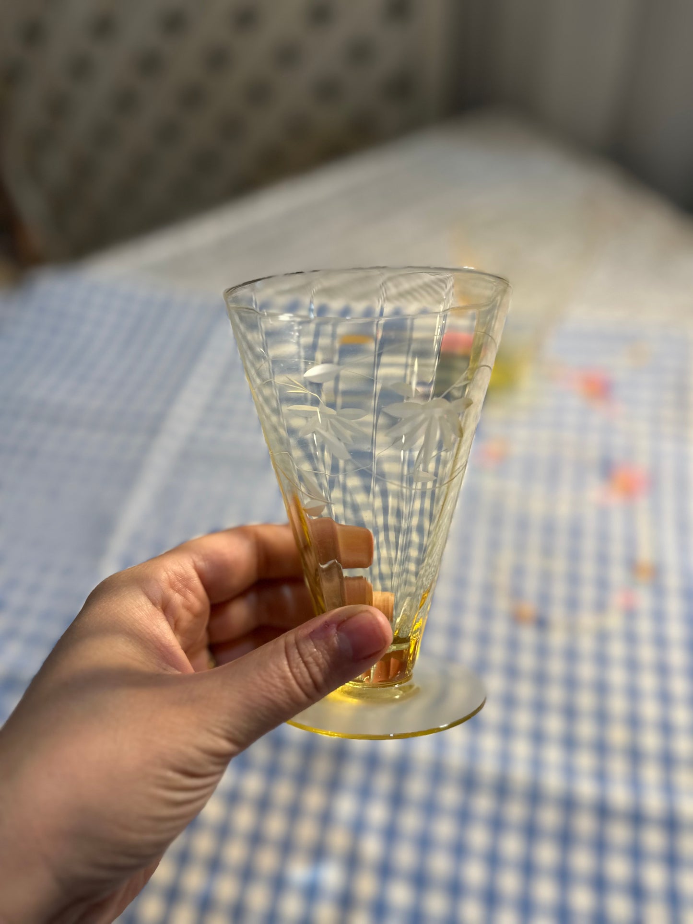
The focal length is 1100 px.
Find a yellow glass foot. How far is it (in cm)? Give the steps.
Position in the image: (400, 705)
Edge pixels: (289, 723), (485, 688)
Size in the image = √((485 - 289)² + (723 - 688)²) = 199 px
True size ≈ 6.0 cm
Distance = focal length · true size / size in the image = 1100 · 6.0 / 199 = 33.2 cm
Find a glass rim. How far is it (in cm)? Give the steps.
Position in the image: (400, 271)
Edge pixels: (223, 293), (508, 282)
Size in the image = √((508 - 223)² + (293 - 282)²) = 285 px
True size ≈ 8.0 cm
Distance = focal length · true size / size in the image = 1100 · 8.0 / 285 = 30.9 cm
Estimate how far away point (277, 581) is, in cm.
42.6
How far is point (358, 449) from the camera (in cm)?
30.9
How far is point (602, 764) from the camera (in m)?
0.447
